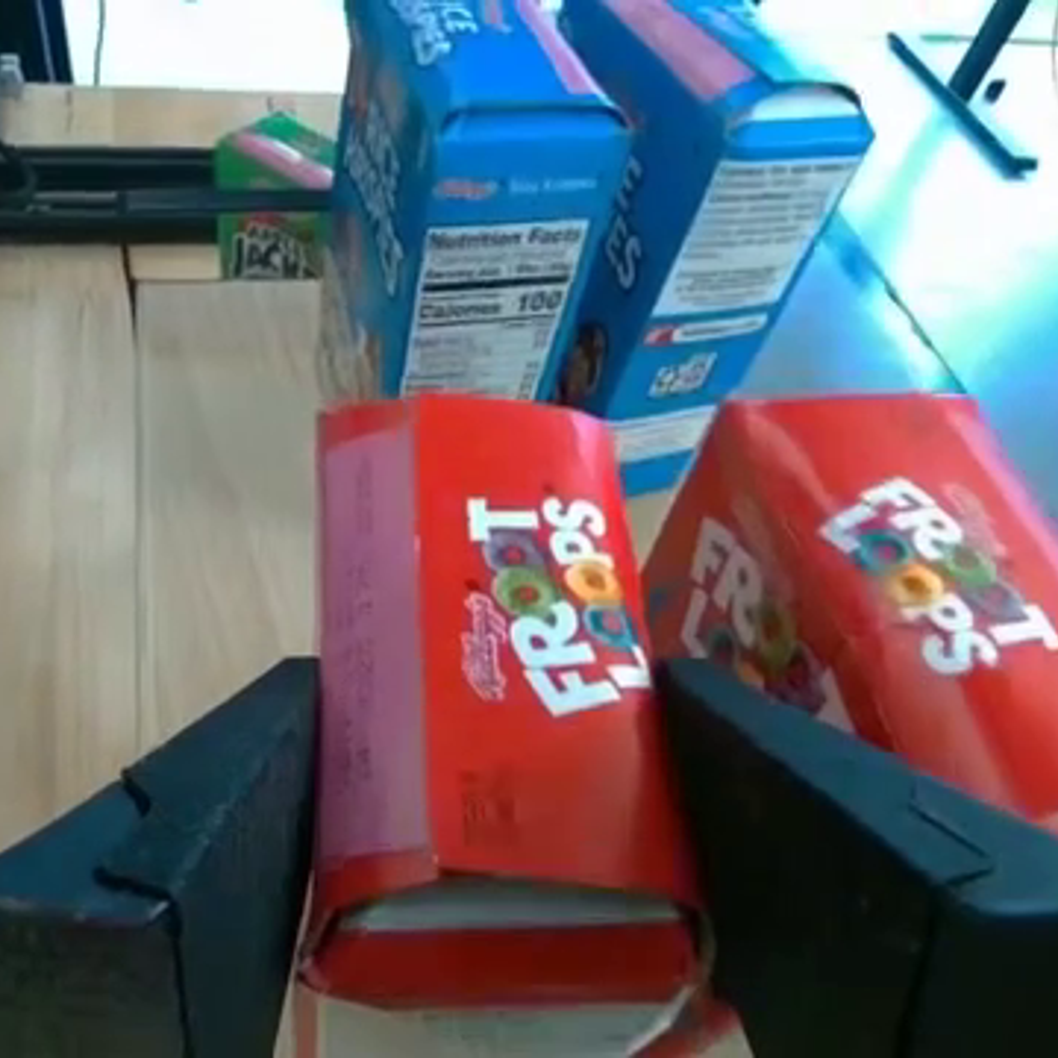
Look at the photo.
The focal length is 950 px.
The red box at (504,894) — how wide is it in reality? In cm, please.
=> 3.3 centimetres.
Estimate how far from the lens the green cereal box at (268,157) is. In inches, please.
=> 16.7 inches.
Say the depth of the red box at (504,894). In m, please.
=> 0.088 metres.
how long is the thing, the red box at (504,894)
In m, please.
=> 0.064 metres.
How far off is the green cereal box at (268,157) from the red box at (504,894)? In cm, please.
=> 39.9 centimetres.
